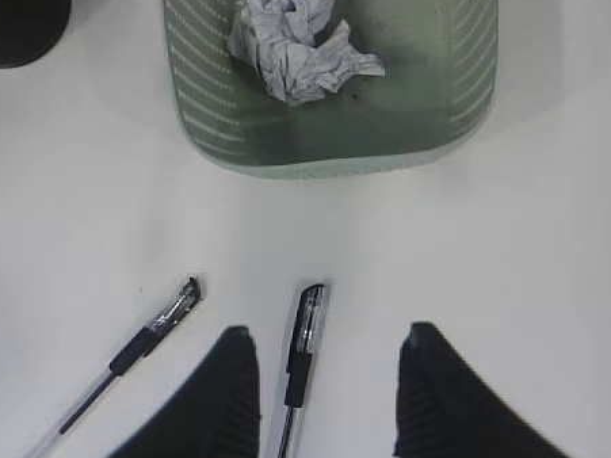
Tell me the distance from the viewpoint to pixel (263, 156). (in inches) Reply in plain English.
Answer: Depth: 14.8 inches.
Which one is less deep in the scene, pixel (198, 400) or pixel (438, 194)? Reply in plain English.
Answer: Looks like pixel (198, 400).
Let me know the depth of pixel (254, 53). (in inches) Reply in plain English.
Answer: Close to 14.2 inches.
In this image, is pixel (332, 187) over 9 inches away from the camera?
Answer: Yes
